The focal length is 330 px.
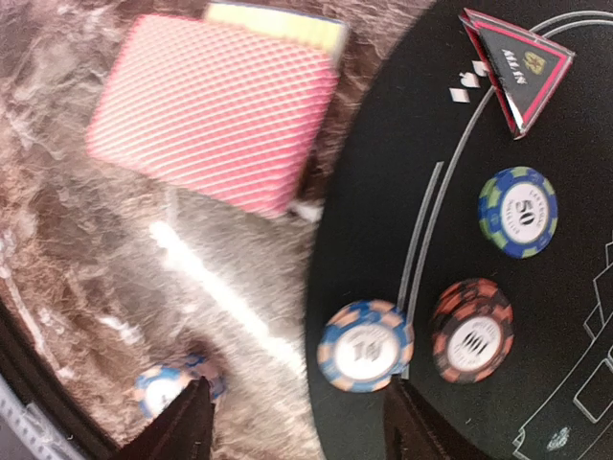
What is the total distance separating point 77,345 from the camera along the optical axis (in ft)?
0.555

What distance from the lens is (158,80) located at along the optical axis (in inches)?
4.52

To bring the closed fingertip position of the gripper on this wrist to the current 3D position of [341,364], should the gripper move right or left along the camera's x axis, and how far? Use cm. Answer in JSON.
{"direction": "right", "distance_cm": 1.9}

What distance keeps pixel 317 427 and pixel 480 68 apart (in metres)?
0.203

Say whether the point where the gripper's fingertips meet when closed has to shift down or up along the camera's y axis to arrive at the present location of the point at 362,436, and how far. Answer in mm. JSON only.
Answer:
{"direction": "down", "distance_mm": 59}

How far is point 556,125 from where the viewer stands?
0.128 m

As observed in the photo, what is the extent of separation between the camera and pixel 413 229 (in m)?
0.141

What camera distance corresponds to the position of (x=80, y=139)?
15.9 centimetres

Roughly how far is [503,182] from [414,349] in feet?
0.288

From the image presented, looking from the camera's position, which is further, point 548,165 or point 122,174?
point 122,174

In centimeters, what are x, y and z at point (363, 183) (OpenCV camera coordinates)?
(2.9, -2.1, 14.2)

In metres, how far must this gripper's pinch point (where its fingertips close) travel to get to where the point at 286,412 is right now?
0.078

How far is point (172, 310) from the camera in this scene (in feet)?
0.522

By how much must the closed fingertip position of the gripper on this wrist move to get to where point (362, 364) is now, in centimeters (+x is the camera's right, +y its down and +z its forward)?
(2.8, 0.7, 4.0)

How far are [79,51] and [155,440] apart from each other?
0.714 feet

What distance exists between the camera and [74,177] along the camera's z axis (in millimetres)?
161

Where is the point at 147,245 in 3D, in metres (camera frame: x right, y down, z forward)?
(-0.078, 0.008, 0.158)

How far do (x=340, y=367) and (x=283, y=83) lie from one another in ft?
0.386

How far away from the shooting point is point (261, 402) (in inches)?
6.21

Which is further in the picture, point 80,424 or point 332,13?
point 80,424

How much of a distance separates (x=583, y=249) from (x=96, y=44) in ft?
1.009

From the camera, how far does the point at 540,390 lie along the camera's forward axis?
13.8 cm

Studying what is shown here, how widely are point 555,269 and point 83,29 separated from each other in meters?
0.314

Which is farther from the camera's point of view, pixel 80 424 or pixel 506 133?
pixel 80 424

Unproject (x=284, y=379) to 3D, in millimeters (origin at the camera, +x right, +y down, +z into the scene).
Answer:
(-7, 76, 155)
